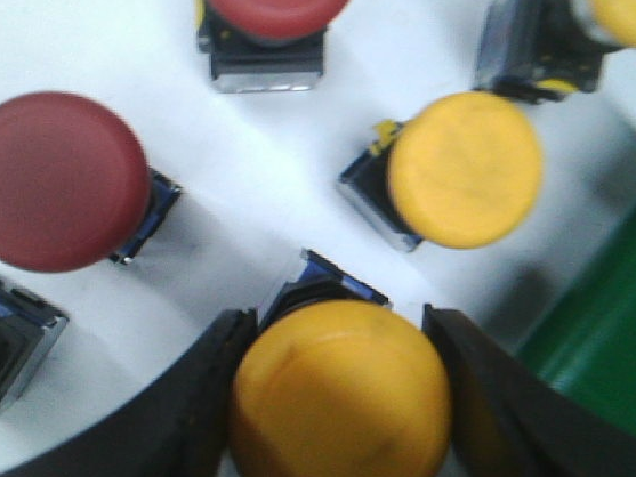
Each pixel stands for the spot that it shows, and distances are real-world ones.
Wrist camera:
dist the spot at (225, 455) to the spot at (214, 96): 5.2 in.
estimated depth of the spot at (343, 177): 7.3 in.
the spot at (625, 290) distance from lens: 5.8 in.
